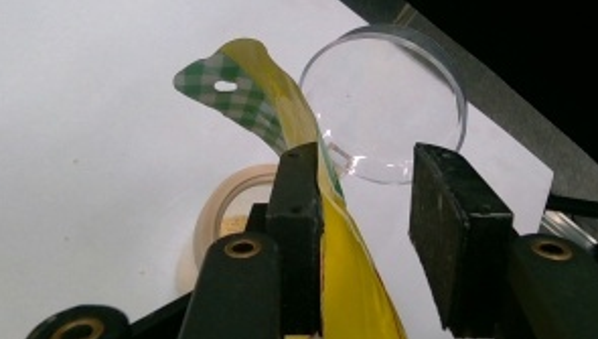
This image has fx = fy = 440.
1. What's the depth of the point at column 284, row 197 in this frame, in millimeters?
Approx. 85 millimeters
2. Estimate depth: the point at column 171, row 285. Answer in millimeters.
Approx. 280 millimeters
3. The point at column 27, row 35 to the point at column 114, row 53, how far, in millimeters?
Approx. 56 millimeters
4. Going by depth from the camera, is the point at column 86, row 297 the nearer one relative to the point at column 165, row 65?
Yes
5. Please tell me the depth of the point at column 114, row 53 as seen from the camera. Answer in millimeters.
Approx. 333 millimeters
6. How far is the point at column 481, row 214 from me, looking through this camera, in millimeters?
Approx. 74 millimeters
